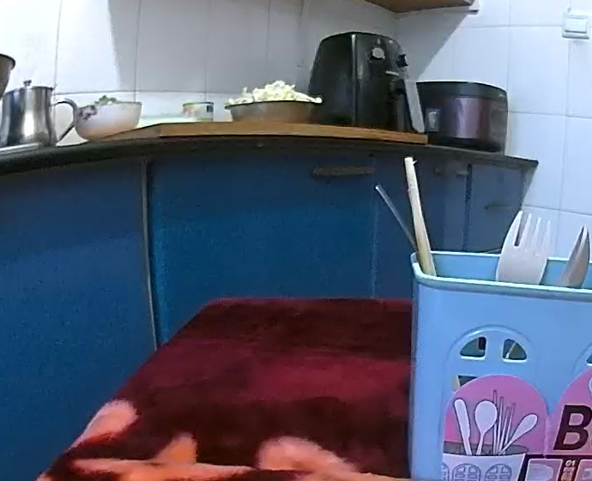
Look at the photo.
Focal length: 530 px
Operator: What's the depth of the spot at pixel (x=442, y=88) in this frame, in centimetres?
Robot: about 143.3 cm
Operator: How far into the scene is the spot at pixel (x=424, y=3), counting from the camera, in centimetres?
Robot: about 164.8 cm
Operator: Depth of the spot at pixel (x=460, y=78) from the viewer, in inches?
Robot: about 65.6 in
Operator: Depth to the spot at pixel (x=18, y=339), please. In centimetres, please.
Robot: about 54.5 cm
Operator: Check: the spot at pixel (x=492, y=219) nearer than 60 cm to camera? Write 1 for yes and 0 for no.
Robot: 0
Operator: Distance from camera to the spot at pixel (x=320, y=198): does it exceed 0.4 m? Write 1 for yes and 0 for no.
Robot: 1
